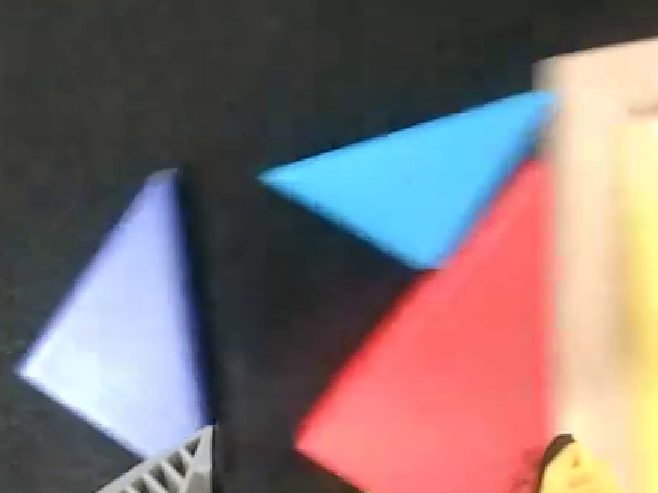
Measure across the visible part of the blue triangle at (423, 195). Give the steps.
Physical span ≈ 2.4 cm
Edges: (403, 130), (443, 261)
Apparent span = √((443 - 403)² + (261 - 130)²) = 137 px
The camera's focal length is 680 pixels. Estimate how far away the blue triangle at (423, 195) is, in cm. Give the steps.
Distance from the camera = focal length × physical span / apparent span = 680 × 2.4 / 137 = 11.9 cm
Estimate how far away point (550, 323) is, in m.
0.122
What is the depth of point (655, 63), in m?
0.109
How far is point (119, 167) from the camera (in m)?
0.122
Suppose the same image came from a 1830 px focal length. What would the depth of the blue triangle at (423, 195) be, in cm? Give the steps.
Distance from the camera = focal length × physical span / apparent span = 1830 × 2.4 / 137 = 32.1 cm
